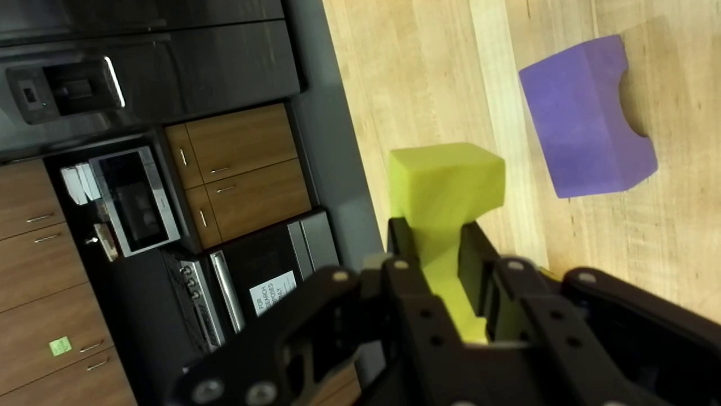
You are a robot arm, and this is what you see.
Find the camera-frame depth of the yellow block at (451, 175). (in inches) 6.0 inches
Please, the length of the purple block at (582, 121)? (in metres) 0.077 metres
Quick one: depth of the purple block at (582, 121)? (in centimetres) 21.1 centimetres
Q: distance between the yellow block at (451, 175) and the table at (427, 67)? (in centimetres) 21.1 centimetres
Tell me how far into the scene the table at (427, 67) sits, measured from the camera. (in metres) 0.338 metres
